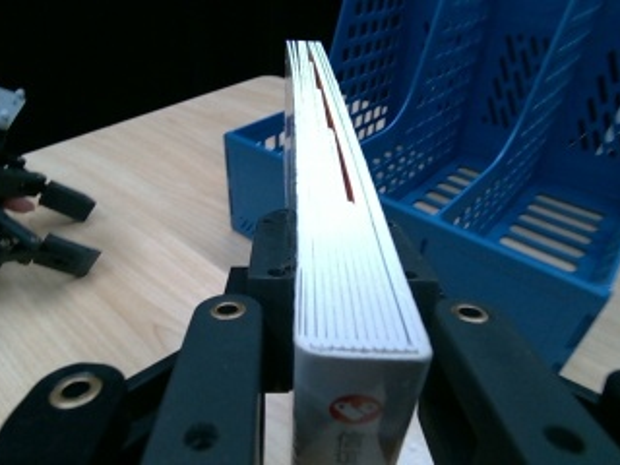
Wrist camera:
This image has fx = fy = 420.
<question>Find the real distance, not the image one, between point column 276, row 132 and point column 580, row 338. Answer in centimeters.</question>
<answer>It's about 25.6 cm.</answer>
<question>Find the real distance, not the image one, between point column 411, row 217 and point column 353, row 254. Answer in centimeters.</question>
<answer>It's about 16.5 cm.</answer>
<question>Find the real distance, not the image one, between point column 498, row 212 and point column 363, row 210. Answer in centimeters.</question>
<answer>It's about 31.5 cm.</answer>
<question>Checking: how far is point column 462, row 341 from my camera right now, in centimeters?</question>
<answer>6.8 cm or so.</answer>
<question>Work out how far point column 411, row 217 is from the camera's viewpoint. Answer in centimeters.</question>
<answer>Its depth is about 23.5 cm.</answer>
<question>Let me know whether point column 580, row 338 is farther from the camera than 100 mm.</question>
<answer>Yes</answer>
